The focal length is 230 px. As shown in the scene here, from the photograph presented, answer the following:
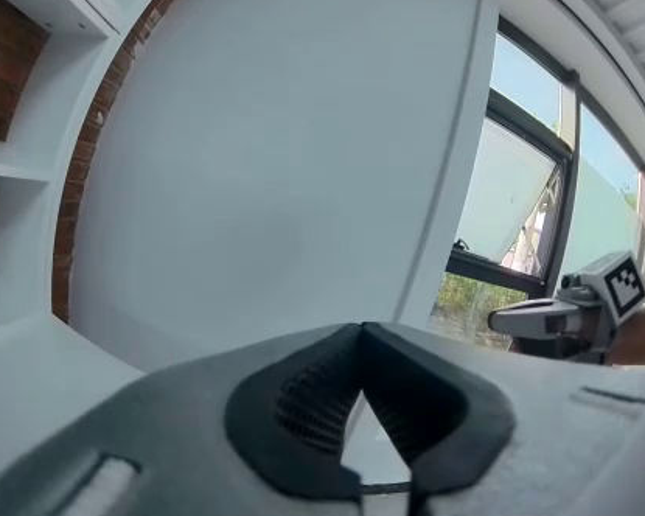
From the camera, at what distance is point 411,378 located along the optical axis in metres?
0.079

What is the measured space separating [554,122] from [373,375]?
1.922 meters

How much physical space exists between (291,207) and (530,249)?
4.426ft

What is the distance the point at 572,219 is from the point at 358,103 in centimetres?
146.0

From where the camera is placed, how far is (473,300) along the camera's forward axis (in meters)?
1.039

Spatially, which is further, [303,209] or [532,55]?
[532,55]

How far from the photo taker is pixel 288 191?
60.5cm

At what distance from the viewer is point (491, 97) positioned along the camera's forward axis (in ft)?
2.595

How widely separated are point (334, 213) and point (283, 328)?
1.168 feet

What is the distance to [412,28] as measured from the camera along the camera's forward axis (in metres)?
0.506

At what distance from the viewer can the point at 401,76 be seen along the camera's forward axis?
0.546 meters

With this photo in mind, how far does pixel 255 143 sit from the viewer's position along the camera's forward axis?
1.891 feet

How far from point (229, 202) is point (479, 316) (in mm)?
1231

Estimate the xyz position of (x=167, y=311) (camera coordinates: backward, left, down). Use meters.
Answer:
(-0.658, 0.457, 0.168)

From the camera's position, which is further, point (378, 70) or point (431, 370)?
point (378, 70)

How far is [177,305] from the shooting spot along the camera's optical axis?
0.655 meters

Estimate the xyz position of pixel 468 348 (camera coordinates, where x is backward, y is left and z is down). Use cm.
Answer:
(-7.7, -5.3, 3.6)

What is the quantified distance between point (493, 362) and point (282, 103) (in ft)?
2.265

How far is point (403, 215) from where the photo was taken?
0.631 m

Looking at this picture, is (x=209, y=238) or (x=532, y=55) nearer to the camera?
(x=209, y=238)

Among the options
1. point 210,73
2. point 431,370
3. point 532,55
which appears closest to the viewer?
point 431,370

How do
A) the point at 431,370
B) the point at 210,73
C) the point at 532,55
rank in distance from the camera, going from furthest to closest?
the point at 532,55, the point at 210,73, the point at 431,370

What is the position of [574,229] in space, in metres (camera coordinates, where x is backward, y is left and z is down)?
(-0.933, -1.509, -0.102)
